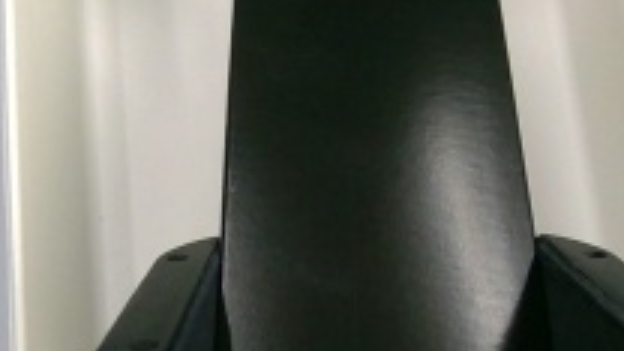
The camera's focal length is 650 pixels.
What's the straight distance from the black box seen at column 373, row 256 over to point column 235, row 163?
26 mm
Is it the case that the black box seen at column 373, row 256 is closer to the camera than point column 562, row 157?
Yes
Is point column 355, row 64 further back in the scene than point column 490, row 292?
Yes
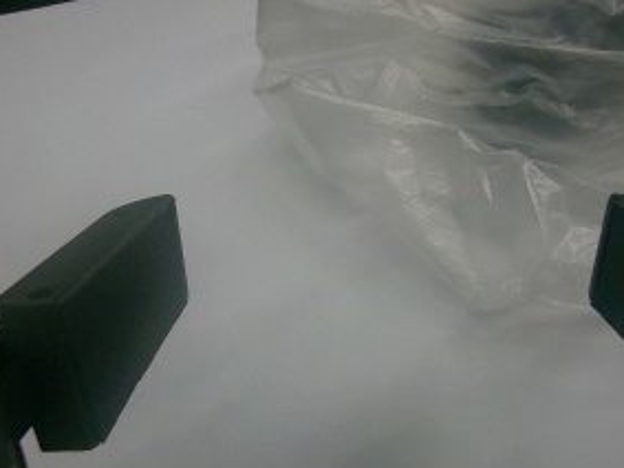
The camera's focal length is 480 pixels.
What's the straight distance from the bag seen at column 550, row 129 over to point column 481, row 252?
48 mm
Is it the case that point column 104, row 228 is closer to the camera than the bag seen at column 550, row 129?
Yes
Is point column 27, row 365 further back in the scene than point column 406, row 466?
No
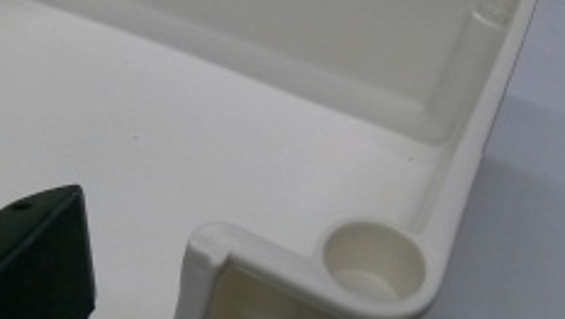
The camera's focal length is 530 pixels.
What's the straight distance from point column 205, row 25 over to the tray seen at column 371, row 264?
226 mm
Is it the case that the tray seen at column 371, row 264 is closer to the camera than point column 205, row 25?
Yes
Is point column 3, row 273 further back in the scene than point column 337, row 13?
No
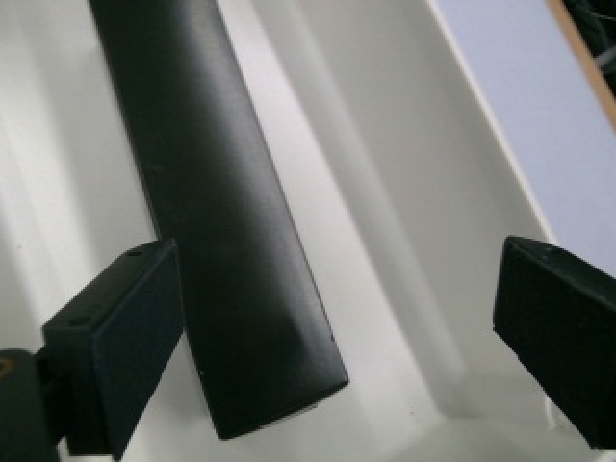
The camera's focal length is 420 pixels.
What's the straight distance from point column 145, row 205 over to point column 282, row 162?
74 mm
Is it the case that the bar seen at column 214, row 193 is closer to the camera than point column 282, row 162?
Yes
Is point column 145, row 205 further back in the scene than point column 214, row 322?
Yes
